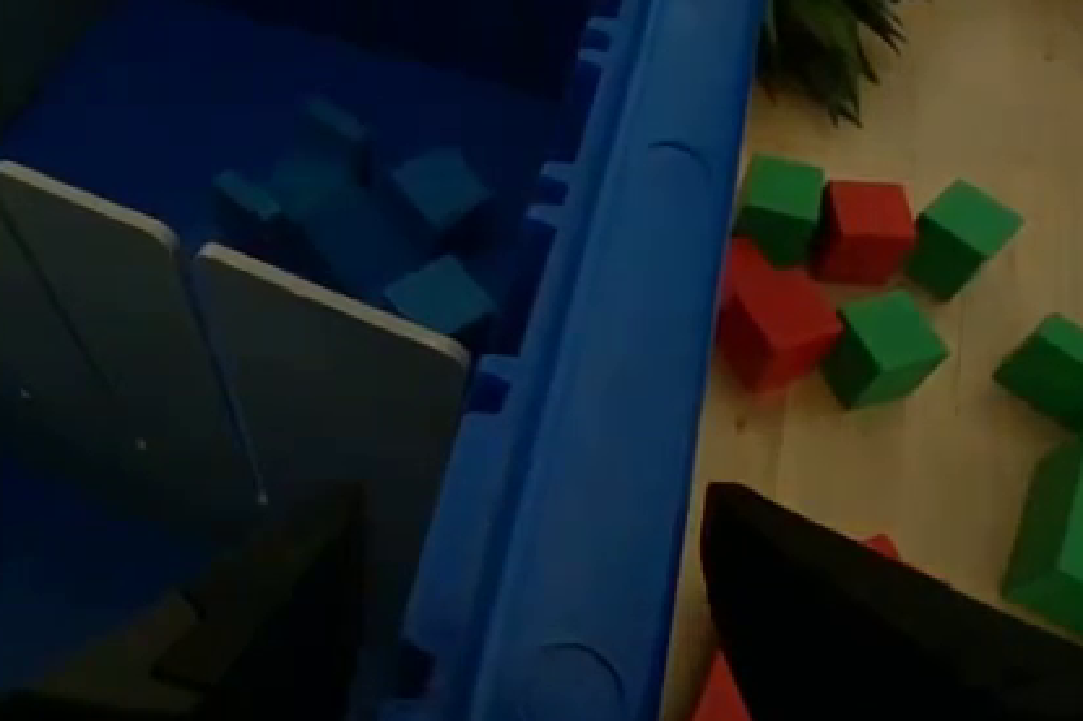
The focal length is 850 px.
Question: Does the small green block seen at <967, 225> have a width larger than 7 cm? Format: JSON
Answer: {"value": false}

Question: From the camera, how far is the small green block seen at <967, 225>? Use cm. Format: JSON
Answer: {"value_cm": 32.6}

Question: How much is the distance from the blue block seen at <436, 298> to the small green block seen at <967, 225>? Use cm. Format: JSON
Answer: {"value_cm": 21.5}

